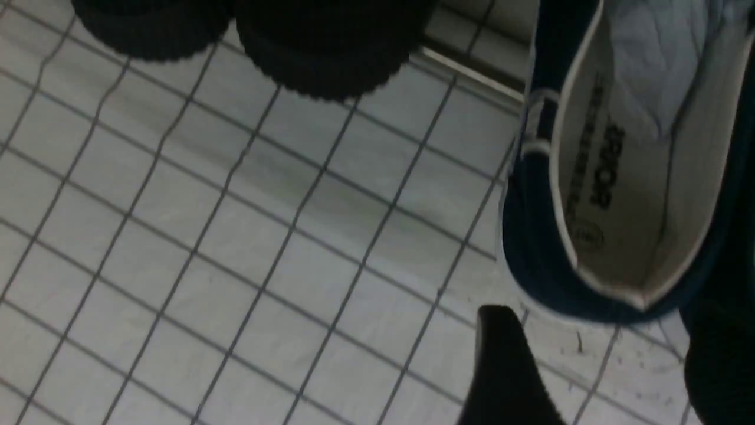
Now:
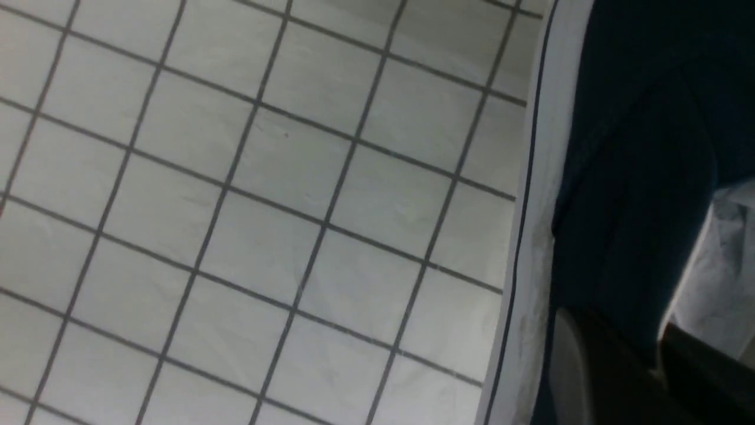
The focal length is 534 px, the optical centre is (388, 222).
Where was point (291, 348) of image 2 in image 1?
out of view
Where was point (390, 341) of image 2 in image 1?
out of view
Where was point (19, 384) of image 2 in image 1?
out of view
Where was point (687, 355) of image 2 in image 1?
on the gripper
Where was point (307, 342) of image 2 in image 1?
out of view
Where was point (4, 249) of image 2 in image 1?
out of view
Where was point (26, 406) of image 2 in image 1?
out of view
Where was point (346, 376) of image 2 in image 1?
out of view
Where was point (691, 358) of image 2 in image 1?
on the gripper
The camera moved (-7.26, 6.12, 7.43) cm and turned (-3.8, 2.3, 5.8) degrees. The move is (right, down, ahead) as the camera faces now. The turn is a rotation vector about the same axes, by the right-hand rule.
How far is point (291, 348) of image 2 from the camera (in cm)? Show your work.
In image 1: out of view, so can't triangulate
Estimated depth ≈ 24.6 cm
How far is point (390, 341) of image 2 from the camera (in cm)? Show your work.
In image 1: out of view, so can't triangulate
Estimated depth ≈ 24.3 cm
